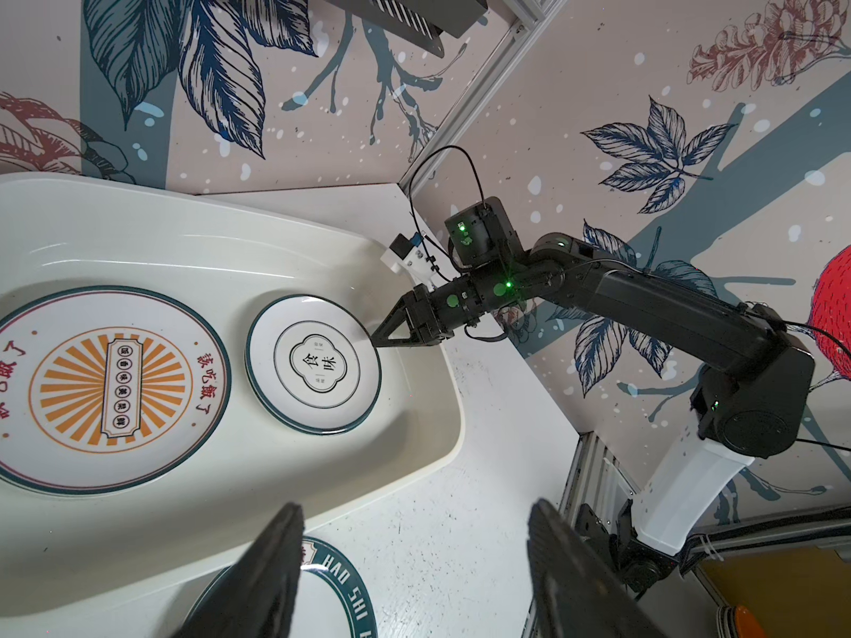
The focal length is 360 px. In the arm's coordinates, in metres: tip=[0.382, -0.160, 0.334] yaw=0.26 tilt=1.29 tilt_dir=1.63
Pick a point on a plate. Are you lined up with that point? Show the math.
Plate: at (92, 386)
Going straight down, the gripper lands at: (179, 627)
Error right in the picture ≈ -0.131 m
Error up in the picture ≈ 0.144 m
Picture right, in the arm's axes = (cos(yaw), sin(yaw)) = (cos(0.26), sin(0.26)) = (0.966, 0.257)
Picture up, in the arm's axes = (-sin(yaw), cos(yaw)) = (-0.257, 0.966)
Move = error right * picture right + error up * picture up = -0.131 * (0.966, 0.257) + 0.144 * (-0.257, 0.966) = (-0.164, 0.105) m
Goal = tip + move = (0.382, -0.160) + (-0.164, 0.105) = (0.218, -0.055) m
Distance to move = sqrt((-0.164)^2 + 0.105^2) = 0.195 m
Lined up (within 0.02 m)? 0.195 >= 0.02, so no
